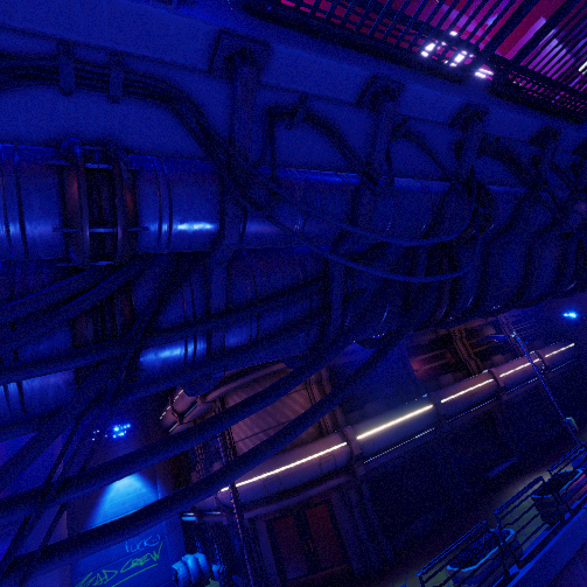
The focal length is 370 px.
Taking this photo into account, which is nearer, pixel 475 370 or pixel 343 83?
pixel 343 83

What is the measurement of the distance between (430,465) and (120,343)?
17.4 m

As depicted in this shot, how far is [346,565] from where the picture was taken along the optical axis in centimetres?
1424

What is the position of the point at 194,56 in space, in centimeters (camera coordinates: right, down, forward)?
(-74, -179, 273)

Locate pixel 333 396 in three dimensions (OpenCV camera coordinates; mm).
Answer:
(417, 1036, 3894)

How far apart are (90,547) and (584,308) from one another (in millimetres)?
29757

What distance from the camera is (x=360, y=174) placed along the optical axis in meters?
3.63

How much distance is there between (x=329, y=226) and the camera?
4.04 meters

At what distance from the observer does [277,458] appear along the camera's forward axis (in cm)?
1445

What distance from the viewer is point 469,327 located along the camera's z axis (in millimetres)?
22620

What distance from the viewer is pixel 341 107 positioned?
3726 mm

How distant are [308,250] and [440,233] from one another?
1781 mm

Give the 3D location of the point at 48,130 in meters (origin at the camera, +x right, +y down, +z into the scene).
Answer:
(-1.97, -1.33, 3.03)

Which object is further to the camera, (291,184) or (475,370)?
(475,370)

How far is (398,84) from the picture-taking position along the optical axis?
349 cm

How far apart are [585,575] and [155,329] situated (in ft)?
44.8

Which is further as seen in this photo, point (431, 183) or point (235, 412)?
point (431, 183)

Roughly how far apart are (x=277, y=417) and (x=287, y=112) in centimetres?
1385

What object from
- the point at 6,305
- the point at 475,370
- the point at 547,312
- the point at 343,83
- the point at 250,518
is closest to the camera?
the point at 6,305

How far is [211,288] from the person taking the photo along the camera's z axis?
12.1ft

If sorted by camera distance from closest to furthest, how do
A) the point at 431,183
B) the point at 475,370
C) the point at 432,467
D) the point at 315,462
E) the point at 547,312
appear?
1. the point at 431,183
2. the point at 315,462
3. the point at 432,467
4. the point at 475,370
5. the point at 547,312

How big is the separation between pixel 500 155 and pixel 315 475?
12.4 meters

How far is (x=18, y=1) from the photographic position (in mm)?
2139
